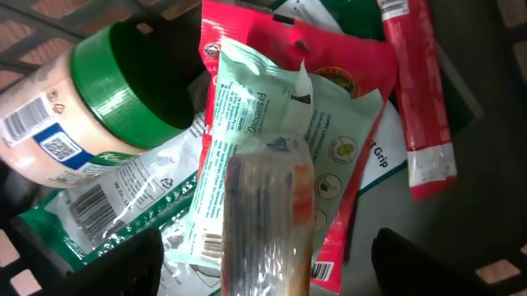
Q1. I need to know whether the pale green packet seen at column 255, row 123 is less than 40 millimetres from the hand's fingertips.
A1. no

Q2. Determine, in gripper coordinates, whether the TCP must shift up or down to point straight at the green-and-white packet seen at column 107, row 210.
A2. For pointing at the green-and-white packet seen at column 107, row 210, the required vertical shift in the tool frame is down.

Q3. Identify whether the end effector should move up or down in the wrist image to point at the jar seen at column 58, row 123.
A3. Go up.

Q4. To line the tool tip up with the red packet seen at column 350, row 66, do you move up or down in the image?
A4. In the picture, up.

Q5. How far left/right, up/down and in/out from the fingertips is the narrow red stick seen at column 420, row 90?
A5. Move the gripper 94 millimetres to the right, 33 millimetres up and 90 millimetres forward.

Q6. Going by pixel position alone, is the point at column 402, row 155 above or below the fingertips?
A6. The point at column 402, row 155 appears above the fingertips in the camera image.

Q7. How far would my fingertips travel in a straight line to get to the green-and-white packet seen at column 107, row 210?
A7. My estimate: 147 millimetres.

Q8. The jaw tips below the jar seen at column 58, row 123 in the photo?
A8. Yes.

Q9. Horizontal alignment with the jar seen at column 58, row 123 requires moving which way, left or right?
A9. I'm going with left.

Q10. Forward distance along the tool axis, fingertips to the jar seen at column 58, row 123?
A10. Looks like 45 millimetres.

